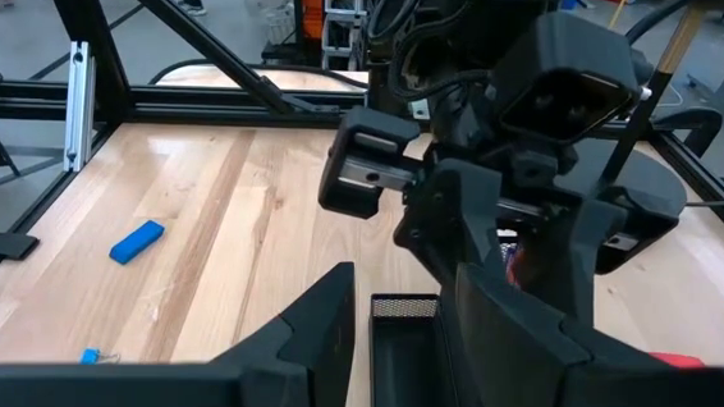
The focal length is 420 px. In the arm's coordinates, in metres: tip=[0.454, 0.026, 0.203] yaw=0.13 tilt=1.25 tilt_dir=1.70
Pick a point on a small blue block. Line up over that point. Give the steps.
Small blue block: at (147, 233)
Spot straight below the gripper: below the image
Gap right in the image ≈ -0.215 m
Gap up in the image ≈ 0.215 m
Image right, in the arm's axes = (cos(yaw), sin(yaw)) = (cos(0.13), sin(0.13)) = (0.992, 0.130)
Image up, in the arm's axes = (-sin(yaw), cos(yaw)) = (-0.130, 0.992)
Move = gap right * image right + gap up * image up = -0.215 * (0.992, 0.130) + 0.215 * (-0.130, 0.992) = (-0.241, 0.185) m
New position = tip + move = (0.454, 0.026) + (-0.241, 0.185) = (0.213, 0.211) m
Length of the move = sqrt((-0.241)^2 + 0.185^2) = 0.304 m
Lined up before moving (within 0.02 m)? 0.304 >= 0.02, so no
